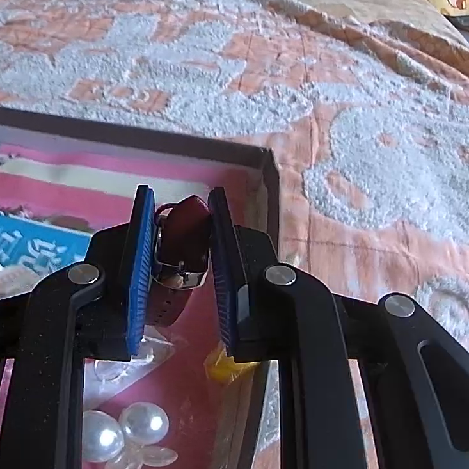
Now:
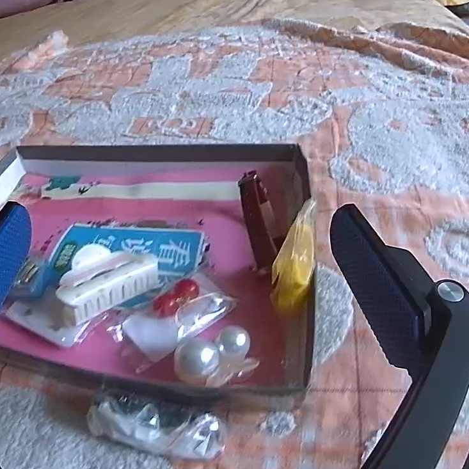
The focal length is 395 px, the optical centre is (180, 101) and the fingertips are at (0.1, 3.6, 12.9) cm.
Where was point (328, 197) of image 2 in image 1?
[297, 221]
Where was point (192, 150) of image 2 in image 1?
[135, 134]
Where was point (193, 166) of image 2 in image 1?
[134, 154]
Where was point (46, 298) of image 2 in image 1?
out of view
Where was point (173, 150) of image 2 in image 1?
[113, 130]
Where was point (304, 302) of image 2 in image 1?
[249, 379]
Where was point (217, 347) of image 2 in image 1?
[123, 427]
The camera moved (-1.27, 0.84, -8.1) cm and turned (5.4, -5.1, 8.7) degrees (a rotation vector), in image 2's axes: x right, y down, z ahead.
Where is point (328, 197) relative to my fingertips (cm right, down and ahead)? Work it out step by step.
Same point in image 1: (297, 221)
Lens distortion: large, but it has little effect on this depth
Without the rotation = (297, 221) rotated by (-5.4, 5.1, -8.7) degrees = (362, 244)
Shift in y = 244 − 197 = 47 px
Pixels from centre = 244 − 101 = 143 px
Depth = (focal length × move down − pixels from centre × move ahead) / shift = (395 × 0.84 − 143 × (-8.1)) / 47 = (331.8 − (-1158.3)) / 47 = 1490.1 / 47 = 31.7 cm
Right of the camera ≈ 12.8 cm
Down from the camera ≈ 8.3 cm
From the fingertips = (right, down, depth) − fingertips = (12.8, 8.3, 31.7) − (0.1, 3.6, 12.9) = (12.7, 4.7, 18.8) cm
If I closed now, would that point be between the fingertips? no
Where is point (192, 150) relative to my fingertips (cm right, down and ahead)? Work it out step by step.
Same point in image 1: (135, 134)
Lens distortion: small
Without the rotation = (135, 134) rotated by (-5.4, 5.1, -8.7) degrees = (178, 175)
Shift in y = 175 − 150 = 25 px
Pixels from centre = 175 − 101 = 74 px
Depth = (focal length × move down − pixels from centre × move ahead) / shift = (395 × 0.84 − 74 × (-8.1)) / 25 = (331.8 − (-599.4)) / 25 = 931.2 / 25 = 37.2 cm
Right of the camera = (x − centre x) × depth / focal length = (192 − 180) × 37.2 / 395 = 1.1 cm
Down from the camera = (y − centre y) × depth / focal length = (150 − 101) × 37.2 / 395 = 4.6 cm
From the fingertips = (right, down, depth) − fingertips = (1.1, 4.6, 37.2) − (0.1, 3.6, 12.9) = (1.0, 1.0, 24.3) cm
If I closed now, would that point be between the fingertips? no
